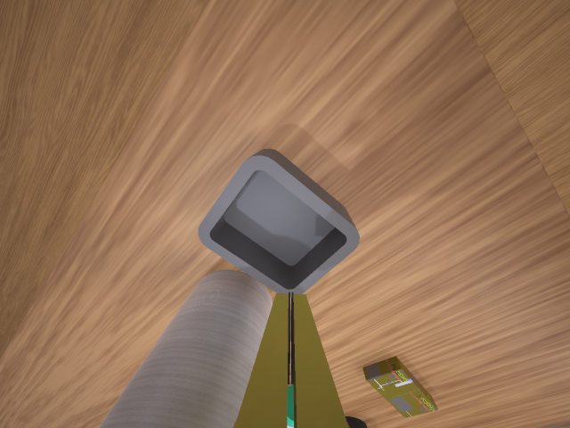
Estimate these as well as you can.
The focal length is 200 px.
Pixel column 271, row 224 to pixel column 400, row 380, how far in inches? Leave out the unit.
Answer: 8.7
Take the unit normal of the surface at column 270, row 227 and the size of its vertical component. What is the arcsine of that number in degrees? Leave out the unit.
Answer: 90
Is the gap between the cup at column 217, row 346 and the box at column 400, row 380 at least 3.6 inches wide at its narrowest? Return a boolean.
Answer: true
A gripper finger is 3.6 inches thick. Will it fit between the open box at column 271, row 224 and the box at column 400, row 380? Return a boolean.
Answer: true
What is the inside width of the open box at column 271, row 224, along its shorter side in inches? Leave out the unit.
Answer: 2.3
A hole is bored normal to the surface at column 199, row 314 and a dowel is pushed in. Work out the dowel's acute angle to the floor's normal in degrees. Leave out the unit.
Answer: 89
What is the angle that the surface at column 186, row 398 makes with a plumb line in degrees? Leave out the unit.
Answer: 0
